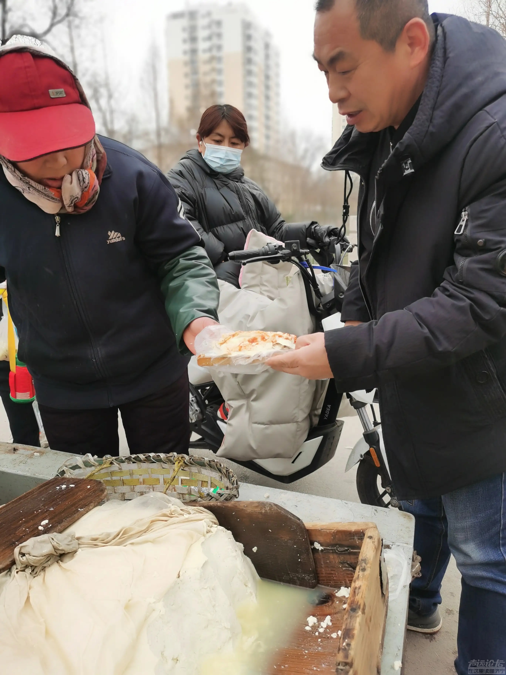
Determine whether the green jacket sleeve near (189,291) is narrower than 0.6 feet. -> Yes.
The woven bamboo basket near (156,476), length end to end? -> 1.3 feet.
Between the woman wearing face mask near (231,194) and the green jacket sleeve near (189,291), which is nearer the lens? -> The green jacket sleeve.
